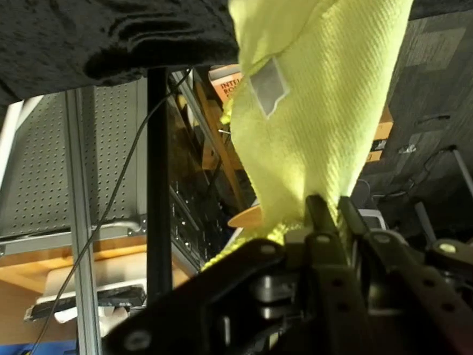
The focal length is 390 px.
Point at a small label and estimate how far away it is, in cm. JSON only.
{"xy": [269, 87], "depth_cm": 17.9}
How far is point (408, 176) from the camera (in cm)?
333.7
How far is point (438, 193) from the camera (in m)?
3.684
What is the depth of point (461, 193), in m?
3.746
